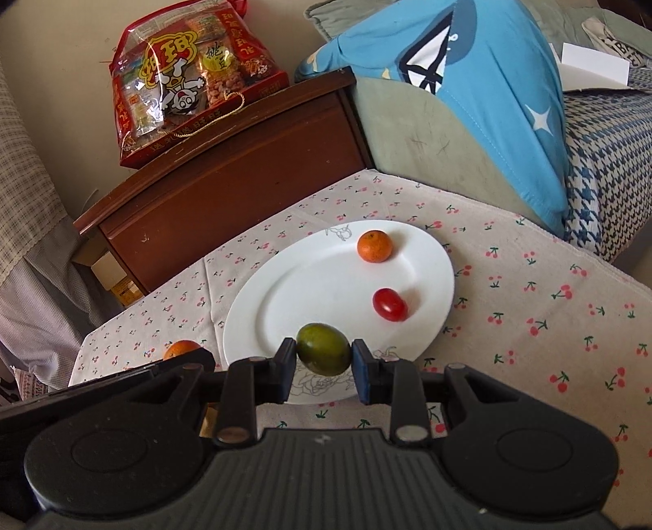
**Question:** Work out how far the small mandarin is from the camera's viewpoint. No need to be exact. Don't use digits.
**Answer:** ten inches

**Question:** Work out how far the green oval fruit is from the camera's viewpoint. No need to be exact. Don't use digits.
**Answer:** five inches

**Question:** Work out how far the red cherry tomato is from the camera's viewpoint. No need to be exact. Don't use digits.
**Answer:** eight inches

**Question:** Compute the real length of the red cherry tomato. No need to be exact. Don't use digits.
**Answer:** one inch

